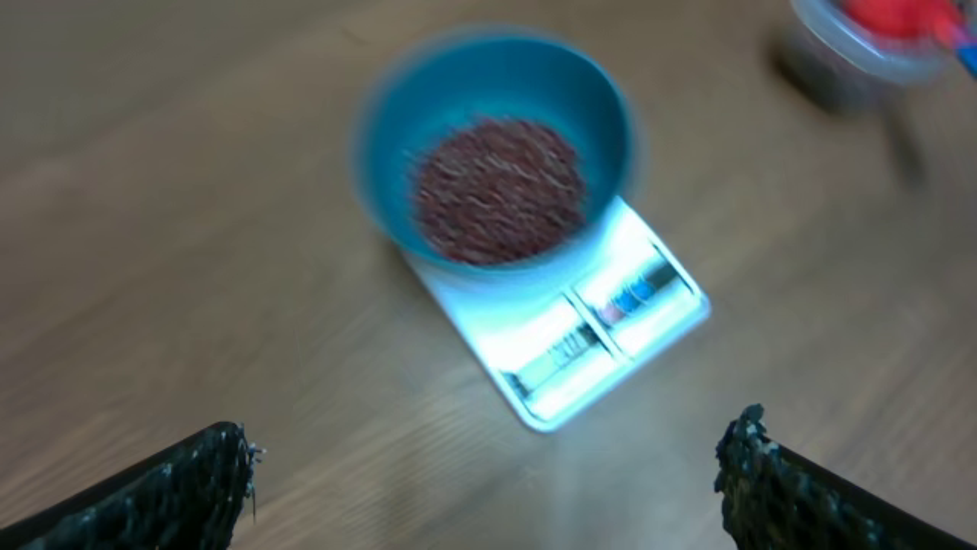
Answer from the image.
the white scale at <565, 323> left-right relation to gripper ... right
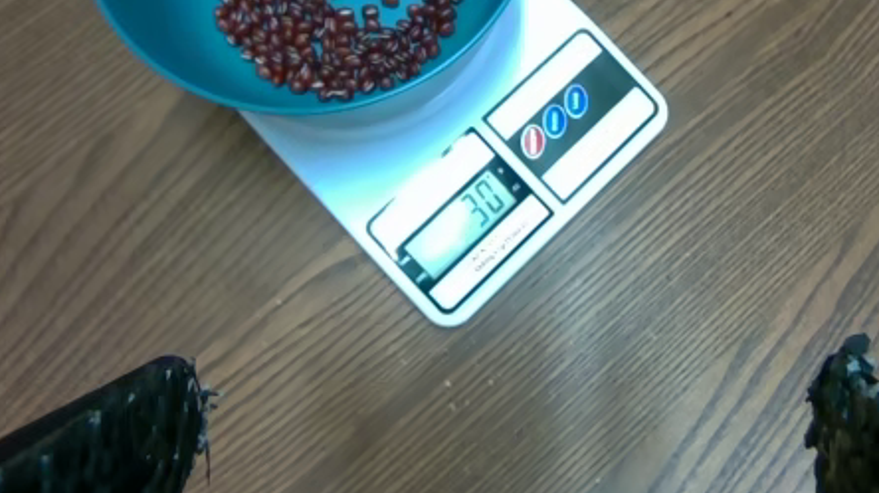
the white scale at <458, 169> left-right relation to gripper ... left
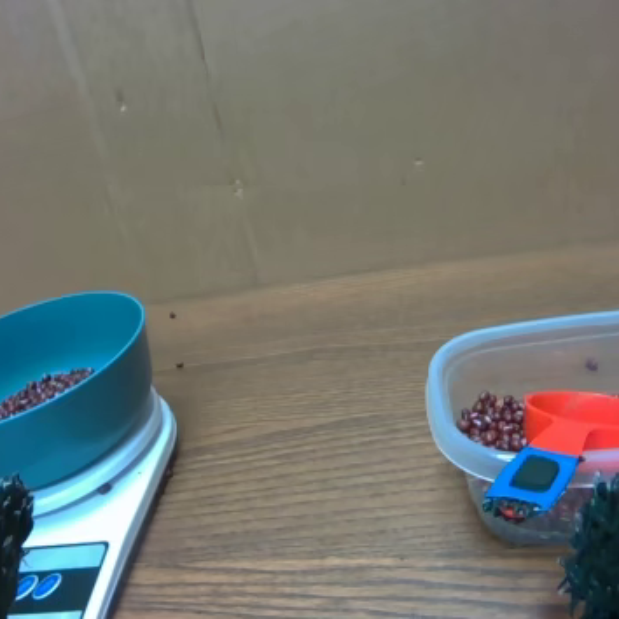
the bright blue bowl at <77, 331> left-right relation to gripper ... left
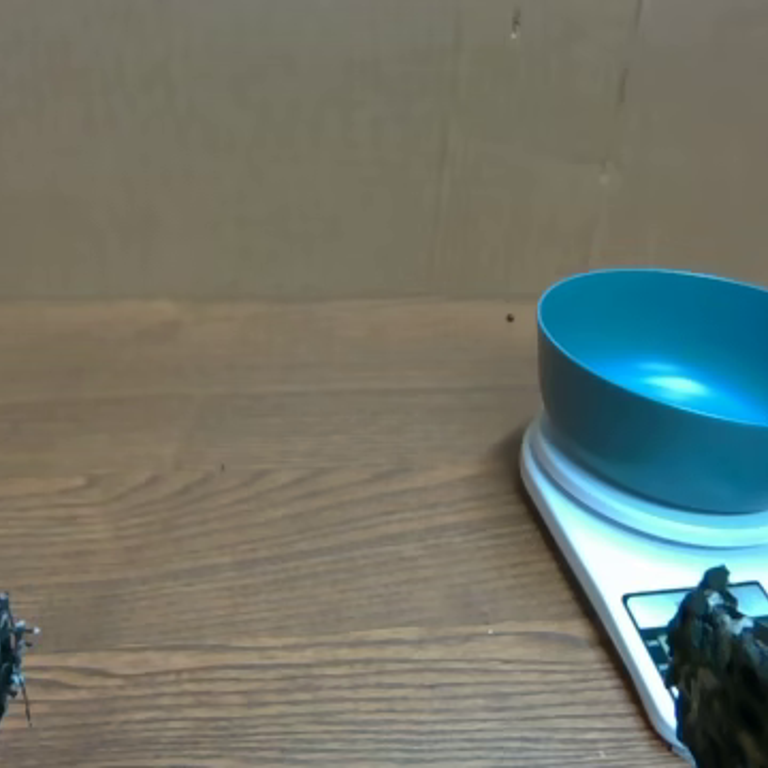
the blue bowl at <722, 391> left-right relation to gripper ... right
